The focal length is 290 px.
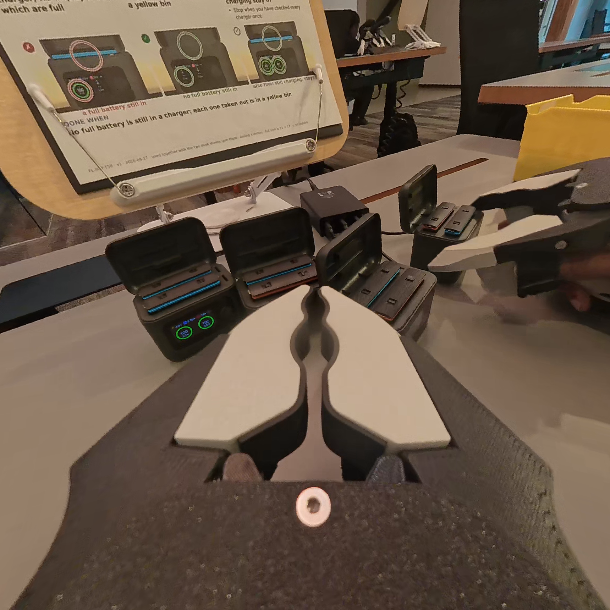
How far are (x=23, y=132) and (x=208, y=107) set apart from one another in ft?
0.490

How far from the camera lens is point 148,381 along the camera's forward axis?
233 mm

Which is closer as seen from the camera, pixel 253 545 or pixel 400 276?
pixel 253 545

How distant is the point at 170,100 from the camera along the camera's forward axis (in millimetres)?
277

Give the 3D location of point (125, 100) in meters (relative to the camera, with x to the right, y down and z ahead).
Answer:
(-0.157, -0.181, 0.265)

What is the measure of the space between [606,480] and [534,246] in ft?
0.454

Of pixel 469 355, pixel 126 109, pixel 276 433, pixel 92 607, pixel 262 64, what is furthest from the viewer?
pixel 262 64

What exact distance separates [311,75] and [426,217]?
8.23 inches

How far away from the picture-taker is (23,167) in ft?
0.808

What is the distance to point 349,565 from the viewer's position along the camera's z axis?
4.2 centimetres

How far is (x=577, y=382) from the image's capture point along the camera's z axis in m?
0.186

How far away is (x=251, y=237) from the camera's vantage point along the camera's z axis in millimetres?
239

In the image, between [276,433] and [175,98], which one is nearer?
[276,433]

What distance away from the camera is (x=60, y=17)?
242 millimetres

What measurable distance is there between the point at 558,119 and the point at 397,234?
26.6 centimetres

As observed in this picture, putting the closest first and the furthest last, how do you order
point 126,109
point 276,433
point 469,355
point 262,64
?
point 276,433
point 469,355
point 126,109
point 262,64

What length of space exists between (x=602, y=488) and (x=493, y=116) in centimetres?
115.9

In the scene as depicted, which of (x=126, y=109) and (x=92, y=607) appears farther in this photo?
(x=126, y=109)

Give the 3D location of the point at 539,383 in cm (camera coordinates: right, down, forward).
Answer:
(16.3, 5.5, 18.9)

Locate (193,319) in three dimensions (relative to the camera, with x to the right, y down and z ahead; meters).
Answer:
(-0.086, 0.012, 0.230)

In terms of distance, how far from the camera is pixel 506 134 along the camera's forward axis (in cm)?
92.4

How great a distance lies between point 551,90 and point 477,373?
68.9 cm

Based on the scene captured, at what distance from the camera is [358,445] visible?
0.218 ft
